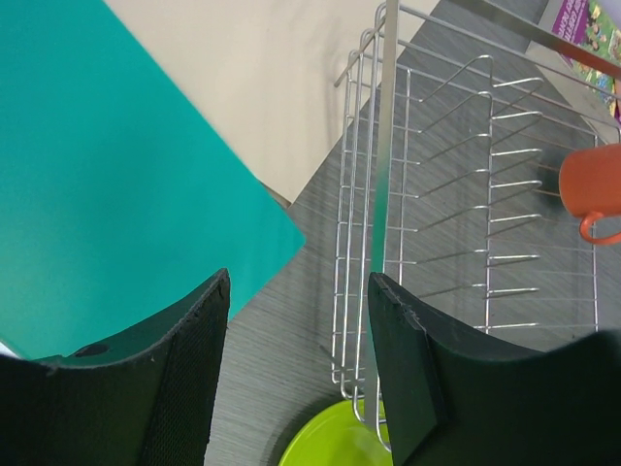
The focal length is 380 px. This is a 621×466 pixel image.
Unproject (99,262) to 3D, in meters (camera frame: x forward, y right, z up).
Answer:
(0.263, -0.147, -0.019)

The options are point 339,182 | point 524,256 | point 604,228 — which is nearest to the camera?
point 339,182

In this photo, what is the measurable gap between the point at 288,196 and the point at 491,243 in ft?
0.821

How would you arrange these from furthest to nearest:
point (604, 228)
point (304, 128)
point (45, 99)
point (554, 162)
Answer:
point (604, 228) > point (554, 162) > point (304, 128) > point (45, 99)

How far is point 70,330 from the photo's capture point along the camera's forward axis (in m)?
0.253

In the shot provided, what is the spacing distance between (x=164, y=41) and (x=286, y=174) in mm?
139

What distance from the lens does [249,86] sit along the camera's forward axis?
0.316 m

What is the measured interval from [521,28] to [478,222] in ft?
0.639

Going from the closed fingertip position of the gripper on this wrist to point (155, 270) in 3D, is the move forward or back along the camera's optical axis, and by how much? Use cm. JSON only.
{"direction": "forward", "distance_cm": 12.9}

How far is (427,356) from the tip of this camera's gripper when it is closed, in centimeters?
7.5

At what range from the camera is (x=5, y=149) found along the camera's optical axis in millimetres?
245

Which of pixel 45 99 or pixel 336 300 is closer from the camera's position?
pixel 45 99

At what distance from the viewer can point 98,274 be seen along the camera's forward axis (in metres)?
0.262

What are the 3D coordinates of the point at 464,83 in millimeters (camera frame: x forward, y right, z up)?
(423, 171, 169)

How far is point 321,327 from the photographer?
1.106 feet

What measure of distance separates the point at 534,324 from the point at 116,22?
1.676ft

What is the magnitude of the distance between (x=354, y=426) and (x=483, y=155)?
31.8cm

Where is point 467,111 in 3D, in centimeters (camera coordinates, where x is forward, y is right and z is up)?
(42.3, 17.4, 13.8)

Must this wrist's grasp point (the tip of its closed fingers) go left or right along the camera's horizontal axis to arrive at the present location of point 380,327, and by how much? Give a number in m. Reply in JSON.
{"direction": "right", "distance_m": 0.026}

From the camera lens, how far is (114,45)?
0.277m

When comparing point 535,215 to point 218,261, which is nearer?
point 218,261

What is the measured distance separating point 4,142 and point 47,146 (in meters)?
0.023

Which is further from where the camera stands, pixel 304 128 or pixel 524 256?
pixel 524 256

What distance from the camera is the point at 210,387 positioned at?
115 mm

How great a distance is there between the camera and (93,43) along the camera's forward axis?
27.1cm

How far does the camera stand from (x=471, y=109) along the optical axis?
425 mm

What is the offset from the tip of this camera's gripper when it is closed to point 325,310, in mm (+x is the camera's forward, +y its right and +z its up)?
(190, 16, -48)
